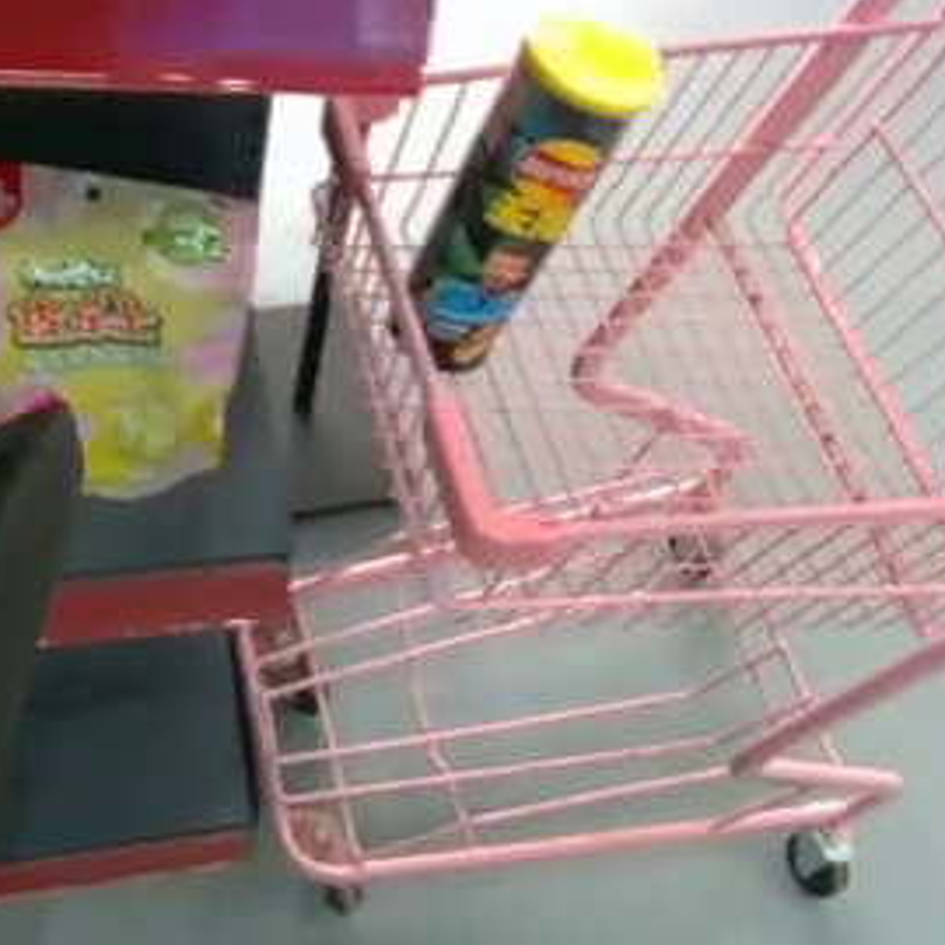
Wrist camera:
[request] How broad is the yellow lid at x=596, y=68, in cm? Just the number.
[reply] 6.2
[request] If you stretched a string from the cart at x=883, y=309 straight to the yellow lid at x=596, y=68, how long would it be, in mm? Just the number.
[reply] 1344
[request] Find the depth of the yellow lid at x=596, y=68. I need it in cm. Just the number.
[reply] 53.2
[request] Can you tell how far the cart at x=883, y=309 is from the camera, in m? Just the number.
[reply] 1.729
